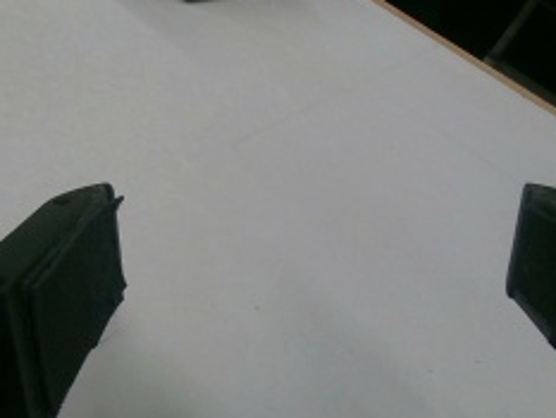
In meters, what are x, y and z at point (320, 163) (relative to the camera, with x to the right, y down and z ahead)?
(0.019, -0.020, 0.232)

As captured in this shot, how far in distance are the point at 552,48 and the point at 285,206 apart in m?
1.566

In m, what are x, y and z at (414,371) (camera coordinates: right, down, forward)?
(0.044, 0.052, 0.167)

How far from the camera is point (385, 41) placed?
383 mm

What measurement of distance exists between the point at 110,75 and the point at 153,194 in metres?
0.072

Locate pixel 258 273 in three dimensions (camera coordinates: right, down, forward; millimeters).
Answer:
(-6, 21, 171)

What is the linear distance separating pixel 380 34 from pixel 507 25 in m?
1.334

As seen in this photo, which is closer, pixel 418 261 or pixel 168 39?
pixel 418 261

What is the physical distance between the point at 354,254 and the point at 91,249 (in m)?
0.129

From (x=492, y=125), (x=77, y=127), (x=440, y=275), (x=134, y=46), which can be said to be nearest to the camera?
(x=77, y=127)

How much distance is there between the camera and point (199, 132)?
0.214 metres

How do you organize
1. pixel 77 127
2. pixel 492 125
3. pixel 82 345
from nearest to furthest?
1. pixel 82 345
2. pixel 77 127
3. pixel 492 125

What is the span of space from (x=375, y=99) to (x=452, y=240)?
111 millimetres

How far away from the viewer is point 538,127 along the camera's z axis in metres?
0.373

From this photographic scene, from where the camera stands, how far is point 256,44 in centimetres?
29.6

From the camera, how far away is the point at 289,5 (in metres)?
0.362

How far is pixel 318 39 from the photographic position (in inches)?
13.31

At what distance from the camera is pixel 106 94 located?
20.9 centimetres

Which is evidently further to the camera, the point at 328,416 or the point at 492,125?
the point at 492,125

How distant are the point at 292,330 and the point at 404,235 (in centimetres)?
8.0

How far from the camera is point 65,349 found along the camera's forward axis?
7.5 centimetres

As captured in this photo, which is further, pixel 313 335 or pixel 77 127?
pixel 77 127

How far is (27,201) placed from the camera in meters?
0.156
